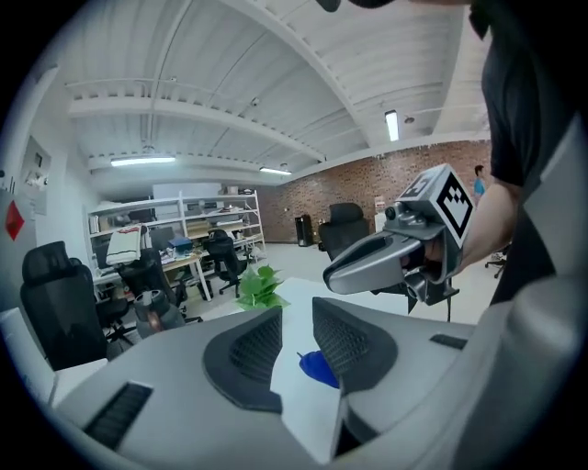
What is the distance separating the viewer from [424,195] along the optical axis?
0.110 meters

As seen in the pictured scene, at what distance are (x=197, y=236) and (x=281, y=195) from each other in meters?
3.429

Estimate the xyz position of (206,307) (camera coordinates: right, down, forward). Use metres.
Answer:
(-1.280, 1.072, 1.626)

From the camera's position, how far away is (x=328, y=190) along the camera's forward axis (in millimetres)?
4188

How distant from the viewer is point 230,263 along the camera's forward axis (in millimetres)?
1863

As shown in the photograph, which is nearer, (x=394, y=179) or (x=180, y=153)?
(x=180, y=153)

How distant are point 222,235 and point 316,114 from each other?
2.617 m

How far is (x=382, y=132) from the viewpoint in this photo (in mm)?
2461

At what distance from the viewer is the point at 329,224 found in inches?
42.38

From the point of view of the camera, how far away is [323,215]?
14.374ft

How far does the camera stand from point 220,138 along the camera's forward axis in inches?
87.31

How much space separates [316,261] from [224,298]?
2.027m

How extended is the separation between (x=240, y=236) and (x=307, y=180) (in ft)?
9.459

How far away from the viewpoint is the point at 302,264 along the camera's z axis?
3.001 m

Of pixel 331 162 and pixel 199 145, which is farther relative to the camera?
pixel 331 162

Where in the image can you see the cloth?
(319, 368)

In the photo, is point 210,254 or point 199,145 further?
point 199,145

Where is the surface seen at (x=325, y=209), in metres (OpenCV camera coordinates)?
(0.935, -0.738, 4.326)
